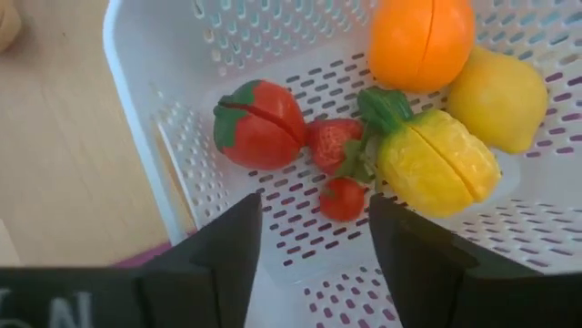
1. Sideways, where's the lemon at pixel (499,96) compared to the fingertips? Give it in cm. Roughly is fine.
Right 10 cm
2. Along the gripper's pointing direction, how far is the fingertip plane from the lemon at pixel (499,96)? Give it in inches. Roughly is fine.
Around 2 in
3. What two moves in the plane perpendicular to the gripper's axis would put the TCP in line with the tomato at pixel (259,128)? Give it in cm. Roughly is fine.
Left 2 cm, then up 2 cm
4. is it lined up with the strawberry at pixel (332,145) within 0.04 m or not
Yes
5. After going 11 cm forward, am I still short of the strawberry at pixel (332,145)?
No
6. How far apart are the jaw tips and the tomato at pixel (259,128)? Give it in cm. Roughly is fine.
Around 5 cm
